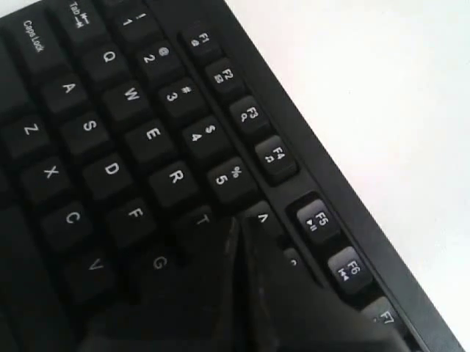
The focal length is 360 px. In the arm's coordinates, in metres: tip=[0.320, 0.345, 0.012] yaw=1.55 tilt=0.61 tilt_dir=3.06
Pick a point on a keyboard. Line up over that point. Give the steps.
Keyboard: pixel (150, 127)
Where the gripper would land: (237, 262)
Error right in the image ≈ -0.034 m
Error up in the image ≈ 0.049 m
Image right, in the arm's axes = (cos(yaw), sin(yaw)) = (cos(1.55), sin(1.55)) = (0.021, 1.000)
Image up, in the arm's axes = (-sin(yaw), cos(yaw)) = (-1.000, 0.021)
Move = error right × image right + error up × image up = -0.034 × (0.021, 1.000) + 0.049 × (-1.000, 0.021) = (-0.050, -0.033) m
New position = tip + move = (0.320, 0.345) + (-0.050, -0.033) = (0.270, 0.312) m
Distance to move = √((-0.050)² + (-0.033)²) = 0.060 m
Lined up already (within 0.02 m)? 0.060 ≥ 0.02, so no
